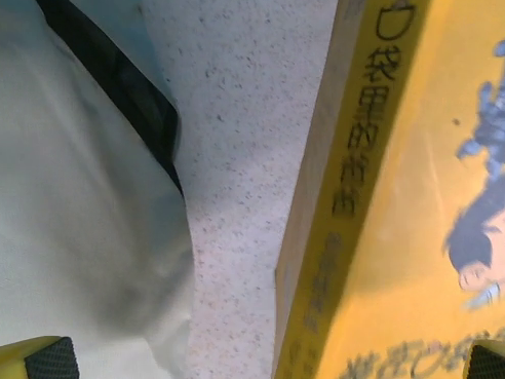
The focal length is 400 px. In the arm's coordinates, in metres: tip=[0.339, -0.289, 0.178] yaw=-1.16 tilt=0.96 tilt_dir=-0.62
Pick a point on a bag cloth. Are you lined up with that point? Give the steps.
Bag cloth: pixel (46, 202)
Going straight down, the gripper lands at: (63, 289)
Offset right in the image ≈ -0.006 m
Offset up in the image ≈ 0.035 m
Image right, in the arm's axes = (cos(yaw), sin(yaw)) = (cos(-1.16), sin(-1.16)) = (0.399, -0.917)
Image up, in the arm's axes = (-sin(yaw), cos(yaw)) = (0.917, 0.399)
Move = offset right × image right + offset up × image up = -0.006 × (0.399, -0.917) + 0.035 × (0.917, 0.399) = (0.030, 0.019) m
Target = tip + move = (0.339, -0.289) + (0.030, 0.019) = (0.369, -0.270) m
Distance to move = √(0.030² + 0.019²) = 0.036 m
Lined up (within 0.02 m)? 0.036 ≥ 0.02, so no
